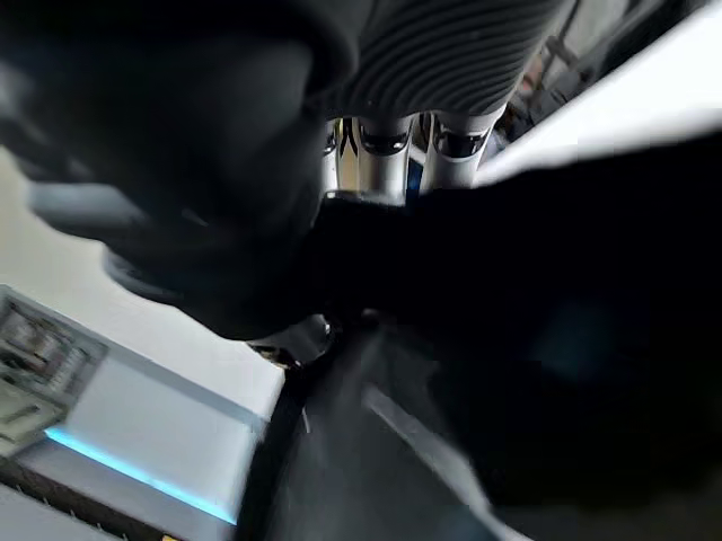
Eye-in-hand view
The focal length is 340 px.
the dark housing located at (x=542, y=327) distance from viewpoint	66 millimetres
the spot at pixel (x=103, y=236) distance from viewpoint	62 millimetres
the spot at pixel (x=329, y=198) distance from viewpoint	91 millimetres
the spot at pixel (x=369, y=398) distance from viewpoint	84 millimetres
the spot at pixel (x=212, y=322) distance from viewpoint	86 millimetres
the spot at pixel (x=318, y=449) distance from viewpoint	91 millimetres
